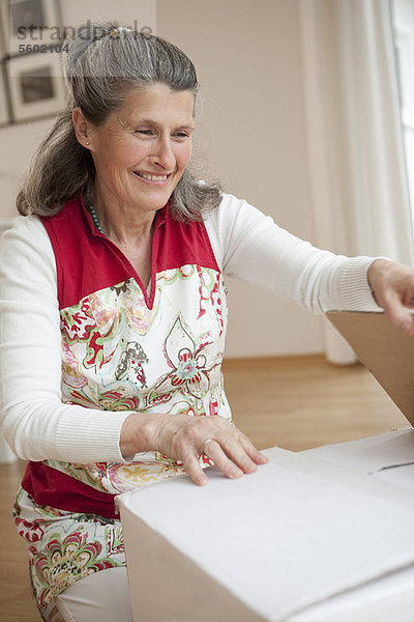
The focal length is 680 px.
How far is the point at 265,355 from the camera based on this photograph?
4043mm

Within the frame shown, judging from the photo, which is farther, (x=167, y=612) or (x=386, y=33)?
(x=386, y=33)

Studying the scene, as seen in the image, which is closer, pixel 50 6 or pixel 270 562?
pixel 270 562

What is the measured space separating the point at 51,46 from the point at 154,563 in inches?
138

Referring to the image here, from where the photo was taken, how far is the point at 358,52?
3.36m

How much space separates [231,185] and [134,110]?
2.90m

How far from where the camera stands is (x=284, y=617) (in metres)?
0.48

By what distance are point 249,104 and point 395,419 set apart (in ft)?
6.64

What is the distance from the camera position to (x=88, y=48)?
1123 mm

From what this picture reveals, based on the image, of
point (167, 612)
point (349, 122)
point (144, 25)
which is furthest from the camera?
point (349, 122)

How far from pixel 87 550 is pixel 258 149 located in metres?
3.14

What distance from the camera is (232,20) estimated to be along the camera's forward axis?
3.82 metres

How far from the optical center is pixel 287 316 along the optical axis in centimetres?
397

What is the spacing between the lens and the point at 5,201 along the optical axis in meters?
4.22

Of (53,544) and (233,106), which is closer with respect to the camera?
(53,544)

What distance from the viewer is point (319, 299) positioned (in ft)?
3.88

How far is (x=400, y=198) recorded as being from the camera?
3408mm

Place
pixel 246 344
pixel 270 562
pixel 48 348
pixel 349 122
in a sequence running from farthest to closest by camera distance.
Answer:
1. pixel 246 344
2. pixel 349 122
3. pixel 48 348
4. pixel 270 562

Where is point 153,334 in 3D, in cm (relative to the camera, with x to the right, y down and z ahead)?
(-9, 4, 116)

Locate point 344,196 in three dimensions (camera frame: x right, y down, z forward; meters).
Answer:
(0.71, -0.60, 3.55)

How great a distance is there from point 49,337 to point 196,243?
0.33 m

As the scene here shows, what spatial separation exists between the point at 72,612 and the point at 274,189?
3.13m

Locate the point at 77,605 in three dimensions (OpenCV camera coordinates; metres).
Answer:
(-0.20, 0.45, 1.04)
